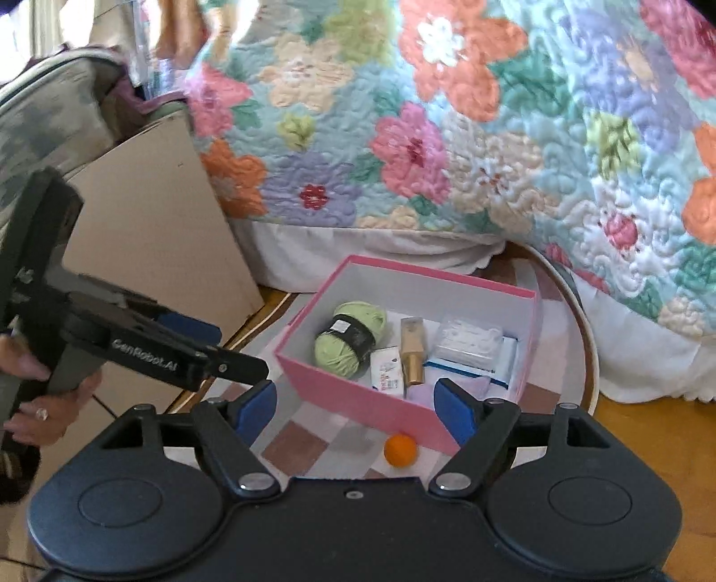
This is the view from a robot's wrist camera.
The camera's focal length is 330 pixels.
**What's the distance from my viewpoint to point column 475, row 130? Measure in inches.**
11.8in

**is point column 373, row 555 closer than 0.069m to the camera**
yes

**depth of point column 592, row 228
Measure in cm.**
27.7cm

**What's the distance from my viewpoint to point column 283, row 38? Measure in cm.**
38.6cm

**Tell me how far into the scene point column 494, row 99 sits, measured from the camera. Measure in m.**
0.257m

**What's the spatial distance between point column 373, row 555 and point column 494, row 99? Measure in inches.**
13.8in

